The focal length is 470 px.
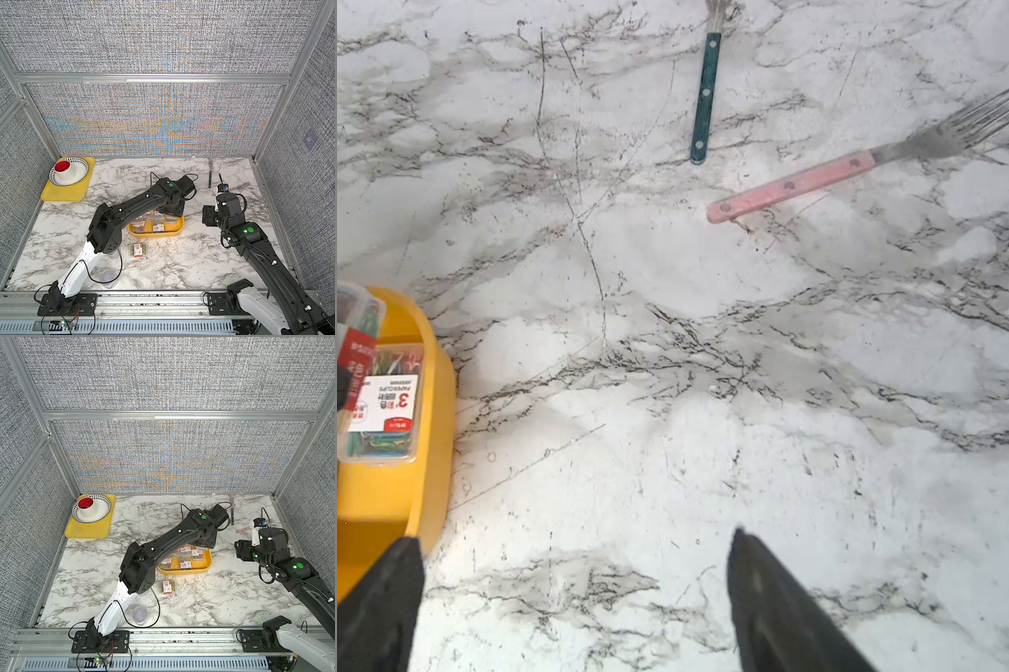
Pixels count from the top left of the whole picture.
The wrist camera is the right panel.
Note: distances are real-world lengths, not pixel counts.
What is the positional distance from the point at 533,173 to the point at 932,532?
0.34 metres

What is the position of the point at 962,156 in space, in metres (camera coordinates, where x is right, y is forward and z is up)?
(0.197, 0.374, 0.120)

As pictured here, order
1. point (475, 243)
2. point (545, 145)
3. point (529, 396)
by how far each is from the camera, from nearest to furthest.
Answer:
1. point (529, 396)
2. point (475, 243)
3. point (545, 145)

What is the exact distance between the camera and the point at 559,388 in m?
0.31

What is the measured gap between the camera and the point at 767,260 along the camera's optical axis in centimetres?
34.1

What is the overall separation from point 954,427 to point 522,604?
267 millimetres

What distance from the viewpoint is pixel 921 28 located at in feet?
1.35

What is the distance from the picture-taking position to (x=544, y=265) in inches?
13.10

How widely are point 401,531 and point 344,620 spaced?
247 millimetres

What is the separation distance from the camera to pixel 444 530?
0.902 feet

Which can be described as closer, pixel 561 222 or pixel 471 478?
pixel 471 478

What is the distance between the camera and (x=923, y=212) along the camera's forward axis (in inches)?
14.12

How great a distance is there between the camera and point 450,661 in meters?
0.26

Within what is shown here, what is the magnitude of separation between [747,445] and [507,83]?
0.34 metres

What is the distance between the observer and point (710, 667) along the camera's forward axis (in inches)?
10.54

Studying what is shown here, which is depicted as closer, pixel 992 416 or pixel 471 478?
pixel 471 478

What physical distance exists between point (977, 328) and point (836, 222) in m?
0.10

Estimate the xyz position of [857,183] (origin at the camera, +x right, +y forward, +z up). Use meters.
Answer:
(0.126, 0.364, 0.104)

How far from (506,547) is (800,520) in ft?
0.56

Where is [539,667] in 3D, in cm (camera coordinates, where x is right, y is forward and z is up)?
(-7.6, 26.0, -17.0)

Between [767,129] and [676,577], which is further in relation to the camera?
[767,129]

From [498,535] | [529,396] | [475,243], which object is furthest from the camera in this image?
[475,243]

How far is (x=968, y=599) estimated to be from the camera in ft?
0.94
